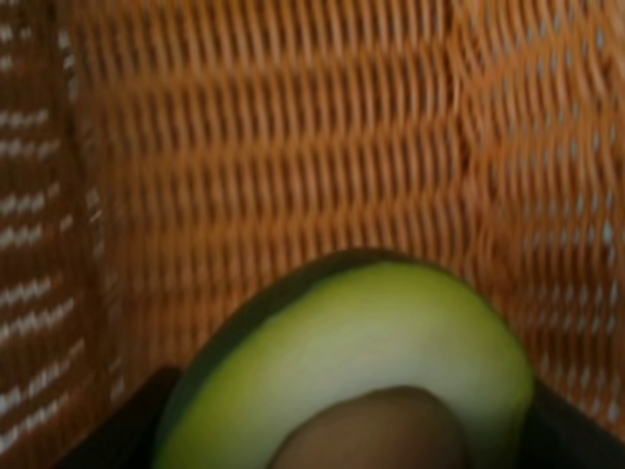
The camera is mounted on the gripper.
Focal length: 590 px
the depth at the basket weave seen at (293,148)? Roughly is fine.
193 millimetres
Is the surface at (93,111) set back farther from the camera than the surface at (539,429)? Yes or no?
yes
Guess how far the surface at (504,253) is from the lens. Roughly is fine.
191 millimetres
What's the depth of the surface at (115,296) in this frame? Roughly is fine.
190 millimetres
Measure the straight-line distance from the surface at (93,111) to the basket weave seen at (293,148). Roughly is fine.
63 millimetres
I want to know how far the surface at (184,205) is from the camera. Roughly is fine.
190 millimetres
